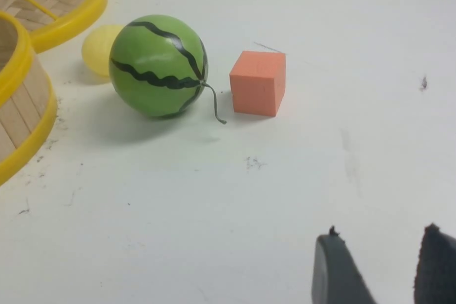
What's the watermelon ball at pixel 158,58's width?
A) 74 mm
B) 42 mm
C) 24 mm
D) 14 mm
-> A
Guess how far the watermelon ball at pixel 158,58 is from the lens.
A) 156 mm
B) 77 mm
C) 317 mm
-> C
